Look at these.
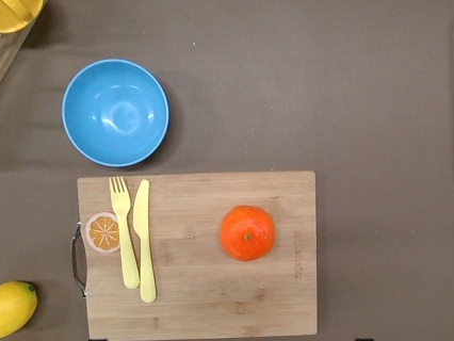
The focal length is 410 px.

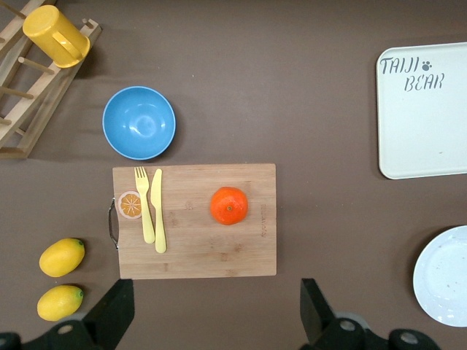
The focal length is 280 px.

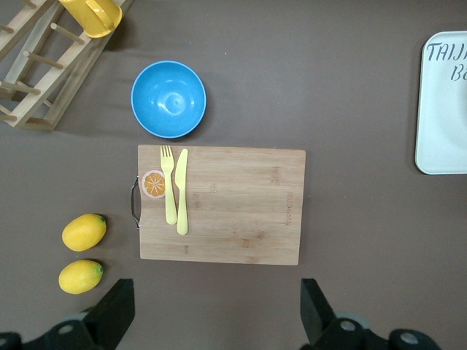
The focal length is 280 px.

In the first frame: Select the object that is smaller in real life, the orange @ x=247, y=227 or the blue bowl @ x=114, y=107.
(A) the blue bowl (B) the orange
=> (B) the orange
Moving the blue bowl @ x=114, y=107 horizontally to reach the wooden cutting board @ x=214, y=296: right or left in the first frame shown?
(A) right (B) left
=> (A) right
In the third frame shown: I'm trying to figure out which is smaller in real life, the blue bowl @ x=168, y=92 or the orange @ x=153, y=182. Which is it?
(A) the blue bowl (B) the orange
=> (B) the orange
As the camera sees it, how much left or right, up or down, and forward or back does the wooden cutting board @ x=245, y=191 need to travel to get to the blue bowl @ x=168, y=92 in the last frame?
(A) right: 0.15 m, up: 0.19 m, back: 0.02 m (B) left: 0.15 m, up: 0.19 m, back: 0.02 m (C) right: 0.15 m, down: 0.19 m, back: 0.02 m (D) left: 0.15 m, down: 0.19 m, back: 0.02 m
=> (B) left: 0.15 m, up: 0.19 m, back: 0.02 m
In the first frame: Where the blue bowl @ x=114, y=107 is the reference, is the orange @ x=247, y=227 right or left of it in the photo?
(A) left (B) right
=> (B) right
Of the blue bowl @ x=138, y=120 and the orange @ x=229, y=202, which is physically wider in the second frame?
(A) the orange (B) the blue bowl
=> (B) the blue bowl
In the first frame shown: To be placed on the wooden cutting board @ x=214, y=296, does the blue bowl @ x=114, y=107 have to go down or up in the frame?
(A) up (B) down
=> (B) down
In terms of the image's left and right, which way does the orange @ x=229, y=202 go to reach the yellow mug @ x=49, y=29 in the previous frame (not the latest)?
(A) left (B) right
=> (A) left
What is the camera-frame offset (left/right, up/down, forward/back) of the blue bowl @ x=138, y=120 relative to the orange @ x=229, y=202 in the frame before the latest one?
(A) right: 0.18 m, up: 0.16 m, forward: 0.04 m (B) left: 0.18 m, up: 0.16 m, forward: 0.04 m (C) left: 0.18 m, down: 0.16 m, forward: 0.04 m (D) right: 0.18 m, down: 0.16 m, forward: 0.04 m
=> (B) left: 0.18 m, up: 0.16 m, forward: 0.04 m
